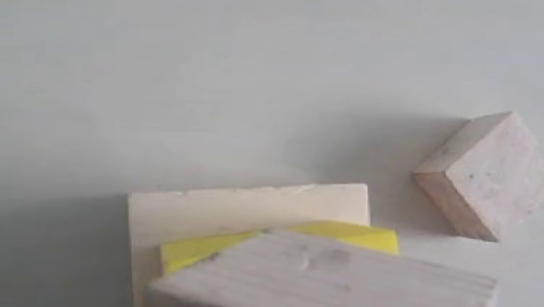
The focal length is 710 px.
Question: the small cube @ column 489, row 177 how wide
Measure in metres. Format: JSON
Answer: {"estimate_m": 0.051}

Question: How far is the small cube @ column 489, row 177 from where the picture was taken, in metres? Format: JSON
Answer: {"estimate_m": 0.291}

